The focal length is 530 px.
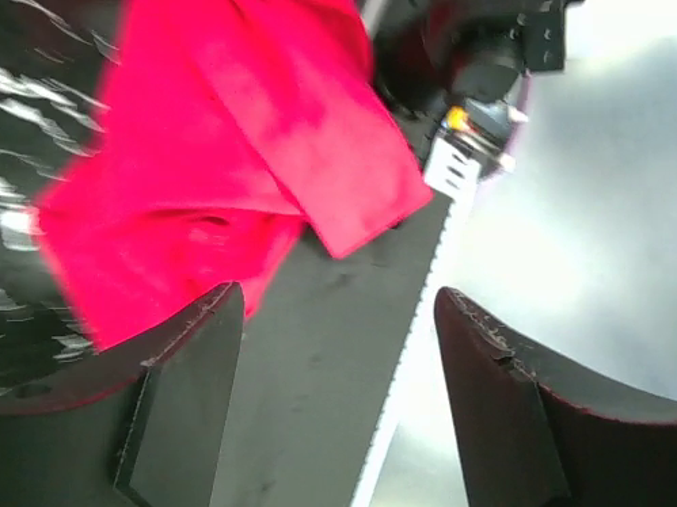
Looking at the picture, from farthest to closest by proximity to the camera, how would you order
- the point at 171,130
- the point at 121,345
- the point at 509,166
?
the point at 509,166 > the point at 171,130 > the point at 121,345

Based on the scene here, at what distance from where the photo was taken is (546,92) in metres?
0.43

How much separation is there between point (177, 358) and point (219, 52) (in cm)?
24.9

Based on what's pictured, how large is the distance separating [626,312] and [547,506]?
1.444 feet

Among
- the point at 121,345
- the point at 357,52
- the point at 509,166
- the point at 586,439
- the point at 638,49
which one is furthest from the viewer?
the point at 638,49

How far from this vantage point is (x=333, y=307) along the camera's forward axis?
337mm

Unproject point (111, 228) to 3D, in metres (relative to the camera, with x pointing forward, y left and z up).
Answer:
(0.283, 0.121, 0.014)

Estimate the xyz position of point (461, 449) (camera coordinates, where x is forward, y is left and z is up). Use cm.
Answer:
(12.4, -2.9, -4.6)

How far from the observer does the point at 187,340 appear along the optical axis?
10.3 centimetres

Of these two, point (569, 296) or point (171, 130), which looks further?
point (569, 296)

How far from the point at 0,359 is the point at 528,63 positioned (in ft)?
0.98

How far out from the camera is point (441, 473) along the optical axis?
0.36 metres

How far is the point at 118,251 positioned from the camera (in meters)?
0.29

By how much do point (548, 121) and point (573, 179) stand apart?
0.174 ft

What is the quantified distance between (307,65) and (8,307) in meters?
0.20

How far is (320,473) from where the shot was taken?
1.069 ft

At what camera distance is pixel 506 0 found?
0.23 metres

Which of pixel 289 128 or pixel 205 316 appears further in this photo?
pixel 289 128

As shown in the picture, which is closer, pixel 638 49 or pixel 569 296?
pixel 569 296

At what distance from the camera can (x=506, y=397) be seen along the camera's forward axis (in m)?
0.09

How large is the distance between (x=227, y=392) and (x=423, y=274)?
0.25 metres

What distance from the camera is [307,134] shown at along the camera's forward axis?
302 millimetres

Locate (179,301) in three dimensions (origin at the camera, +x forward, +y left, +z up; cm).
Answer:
(29.8, 8.9, -2.7)
